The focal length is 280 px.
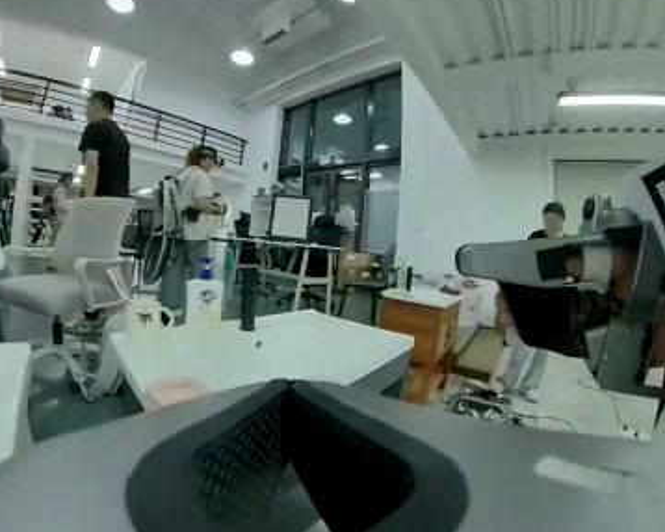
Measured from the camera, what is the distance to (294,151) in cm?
617.5

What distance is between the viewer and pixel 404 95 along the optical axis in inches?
174.13

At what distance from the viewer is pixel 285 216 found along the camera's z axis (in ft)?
8.472

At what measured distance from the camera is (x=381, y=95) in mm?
4929

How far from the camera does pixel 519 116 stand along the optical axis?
2.982 metres

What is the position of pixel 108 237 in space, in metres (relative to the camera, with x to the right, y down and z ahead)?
(-1.049, -0.128, 1.064)

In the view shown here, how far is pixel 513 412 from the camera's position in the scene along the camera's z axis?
1.742 meters

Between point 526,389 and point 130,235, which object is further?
point 130,235

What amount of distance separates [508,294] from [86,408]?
1.298 meters

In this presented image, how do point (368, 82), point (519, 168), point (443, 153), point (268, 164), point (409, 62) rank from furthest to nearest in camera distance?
point (268, 164)
point (368, 82)
point (443, 153)
point (519, 168)
point (409, 62)

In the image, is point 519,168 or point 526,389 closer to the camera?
point 526,389

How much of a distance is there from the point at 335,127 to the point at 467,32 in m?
4.054

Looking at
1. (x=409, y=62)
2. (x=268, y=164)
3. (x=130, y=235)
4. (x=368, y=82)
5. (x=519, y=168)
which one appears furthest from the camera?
(x=268, y=164)

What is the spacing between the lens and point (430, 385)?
1.665 meters

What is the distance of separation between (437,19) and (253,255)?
117.89 inches

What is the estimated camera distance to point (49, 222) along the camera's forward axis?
106.91 inches

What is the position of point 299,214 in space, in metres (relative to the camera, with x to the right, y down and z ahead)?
(-0.299, -0.482, 2.590)

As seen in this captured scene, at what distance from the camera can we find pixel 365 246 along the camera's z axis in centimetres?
526.4

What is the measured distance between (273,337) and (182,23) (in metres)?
6.153

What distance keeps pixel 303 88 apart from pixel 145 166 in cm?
370.2

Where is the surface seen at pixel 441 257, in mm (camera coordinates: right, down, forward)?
(1652, -117, 4223)

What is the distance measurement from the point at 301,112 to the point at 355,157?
2011 millimetres
